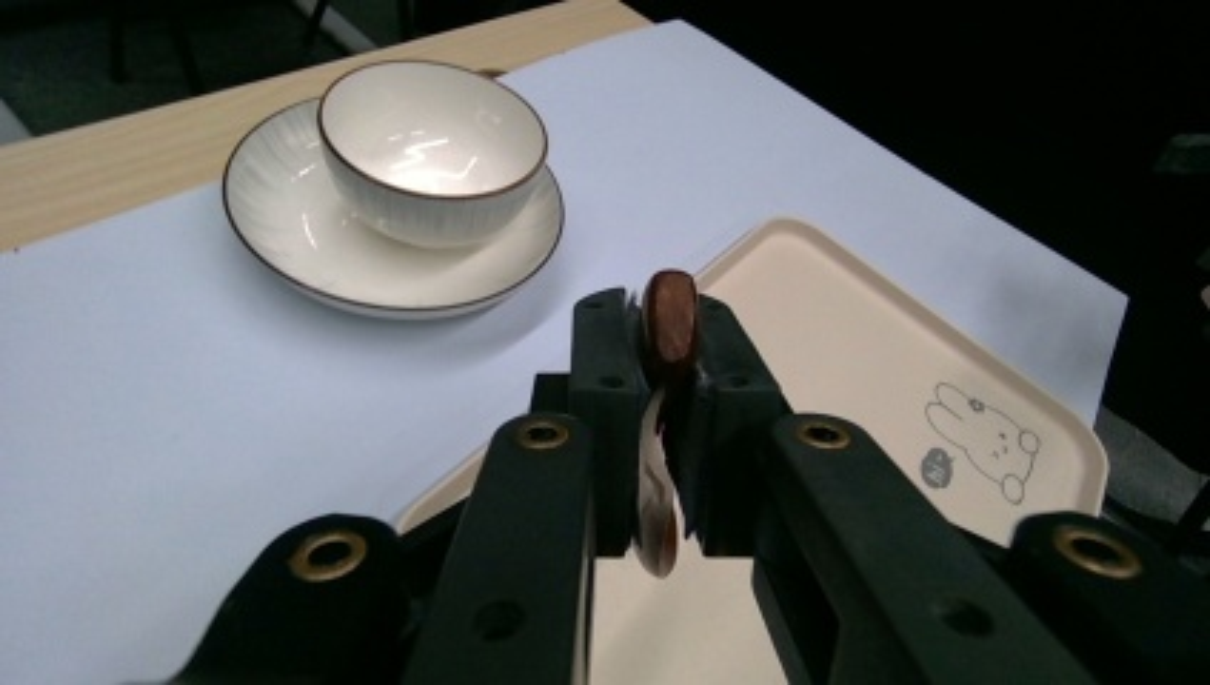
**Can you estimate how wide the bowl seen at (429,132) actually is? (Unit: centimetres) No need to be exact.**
11 centimetres

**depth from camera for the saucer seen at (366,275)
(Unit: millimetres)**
332 millimetres

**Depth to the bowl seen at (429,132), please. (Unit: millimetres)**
358 millimetres

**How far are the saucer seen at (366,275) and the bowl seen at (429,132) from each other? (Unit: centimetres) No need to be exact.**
9 centimetres

